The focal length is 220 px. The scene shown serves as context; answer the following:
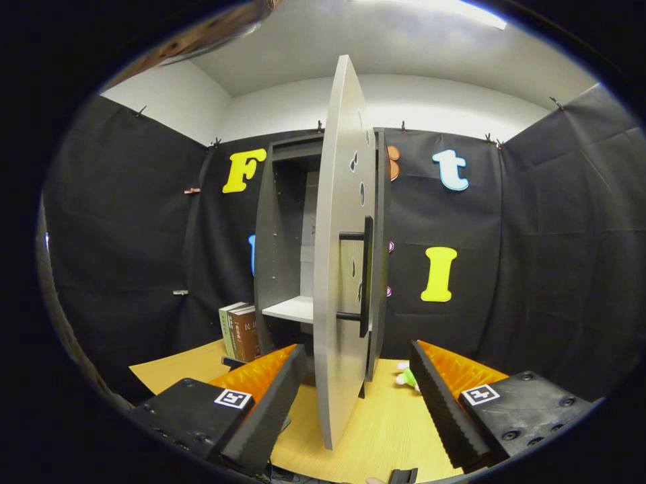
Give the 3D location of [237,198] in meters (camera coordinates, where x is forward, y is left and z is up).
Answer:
(1.190, 0.510, 0.288)

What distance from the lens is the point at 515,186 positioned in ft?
2.376

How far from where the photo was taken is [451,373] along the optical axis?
0.265 ft

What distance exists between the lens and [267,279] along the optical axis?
0.667 m

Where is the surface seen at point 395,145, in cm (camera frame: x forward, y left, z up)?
(99.4, -36.4, 58.6)

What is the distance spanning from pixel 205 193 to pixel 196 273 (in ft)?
1.925

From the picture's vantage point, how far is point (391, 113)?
1.049 metres

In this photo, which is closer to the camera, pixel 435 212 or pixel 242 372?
pixel 242 372

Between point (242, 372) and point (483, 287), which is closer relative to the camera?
point (242, 372)

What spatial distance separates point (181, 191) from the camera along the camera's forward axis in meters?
1.158

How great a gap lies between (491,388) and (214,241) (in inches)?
53.61

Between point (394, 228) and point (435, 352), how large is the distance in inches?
35.91

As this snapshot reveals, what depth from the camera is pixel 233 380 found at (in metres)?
0.086

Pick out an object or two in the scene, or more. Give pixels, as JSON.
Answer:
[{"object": "door", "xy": [336, 269]}, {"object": "handle", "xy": [365, 275]}]

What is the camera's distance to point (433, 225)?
0.924m

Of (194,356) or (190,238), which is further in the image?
(190,238)

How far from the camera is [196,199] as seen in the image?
1241mm

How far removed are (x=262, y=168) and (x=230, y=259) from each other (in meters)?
0.621
